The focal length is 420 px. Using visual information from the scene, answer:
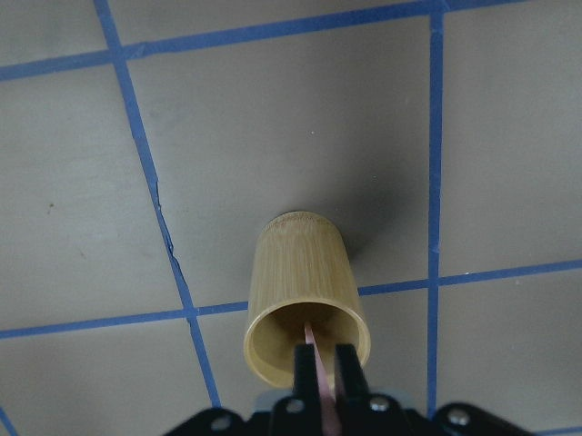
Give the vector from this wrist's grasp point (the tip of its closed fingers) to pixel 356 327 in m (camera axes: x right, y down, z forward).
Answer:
(0.032, 0.017, 0.128)

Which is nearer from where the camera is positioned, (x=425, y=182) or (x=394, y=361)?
(x=425, y=182)

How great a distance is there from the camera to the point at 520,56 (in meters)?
0.320

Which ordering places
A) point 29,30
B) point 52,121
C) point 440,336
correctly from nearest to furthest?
point 29,30 < point 52,121 < point 440,336

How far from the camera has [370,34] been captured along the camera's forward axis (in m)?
0.312

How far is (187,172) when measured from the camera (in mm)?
354

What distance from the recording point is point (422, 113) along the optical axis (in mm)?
337

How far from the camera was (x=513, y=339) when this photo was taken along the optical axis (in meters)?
0.435

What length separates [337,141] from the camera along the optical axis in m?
0.345

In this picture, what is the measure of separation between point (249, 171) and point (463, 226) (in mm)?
197

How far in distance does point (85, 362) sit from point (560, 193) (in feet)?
1.597

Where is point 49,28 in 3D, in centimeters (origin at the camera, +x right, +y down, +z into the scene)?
(-17.7, -13.8, 30.6)

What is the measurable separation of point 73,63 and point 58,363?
0.307 meters

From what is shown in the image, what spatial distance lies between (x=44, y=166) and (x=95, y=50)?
108mm

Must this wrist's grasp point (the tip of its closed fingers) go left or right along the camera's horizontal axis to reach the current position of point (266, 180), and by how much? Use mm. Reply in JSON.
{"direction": "left", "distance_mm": 34}

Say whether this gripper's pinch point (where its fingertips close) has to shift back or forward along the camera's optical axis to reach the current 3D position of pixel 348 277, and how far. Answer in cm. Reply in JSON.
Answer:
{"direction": "forward", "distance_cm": 14.7}

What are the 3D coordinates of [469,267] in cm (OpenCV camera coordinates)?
(16.6, 4.7, 39.8)

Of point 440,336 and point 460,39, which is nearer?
point 460,39

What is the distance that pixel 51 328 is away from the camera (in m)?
0.421

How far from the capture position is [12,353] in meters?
0.434

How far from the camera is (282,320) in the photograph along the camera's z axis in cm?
33.7

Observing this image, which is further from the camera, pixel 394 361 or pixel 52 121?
pixel 394 361

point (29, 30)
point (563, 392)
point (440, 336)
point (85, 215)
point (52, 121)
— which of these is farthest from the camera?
point (563, 392)

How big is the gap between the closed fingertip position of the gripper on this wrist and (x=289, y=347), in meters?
0.165

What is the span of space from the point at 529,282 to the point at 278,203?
255mm

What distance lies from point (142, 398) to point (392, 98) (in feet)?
1.318

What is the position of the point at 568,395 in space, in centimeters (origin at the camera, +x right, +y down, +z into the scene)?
(31.0, 20.0, 47.1)
